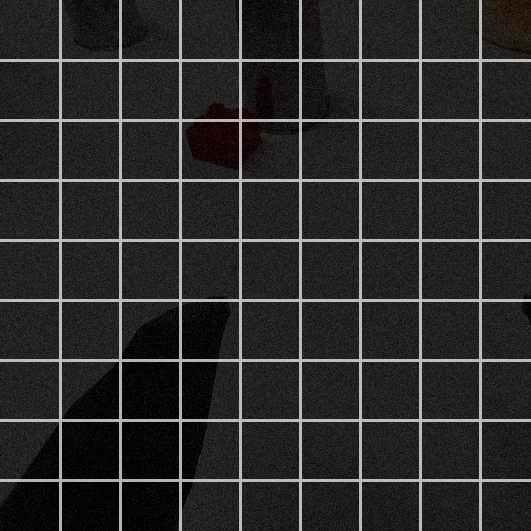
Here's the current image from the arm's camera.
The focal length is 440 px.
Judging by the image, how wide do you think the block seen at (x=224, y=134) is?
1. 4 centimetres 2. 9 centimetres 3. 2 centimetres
1.
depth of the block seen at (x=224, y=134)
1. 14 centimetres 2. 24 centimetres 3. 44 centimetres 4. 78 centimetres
2.
